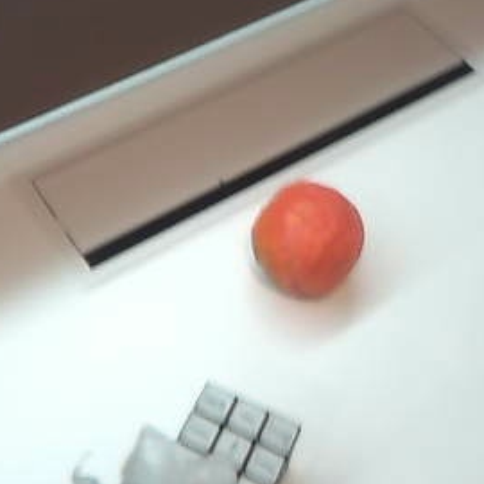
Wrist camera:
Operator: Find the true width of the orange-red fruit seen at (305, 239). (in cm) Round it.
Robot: I'd estimate 7 centimeters.
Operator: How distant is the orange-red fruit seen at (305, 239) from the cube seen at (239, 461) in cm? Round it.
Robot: 14 centimeters or so.
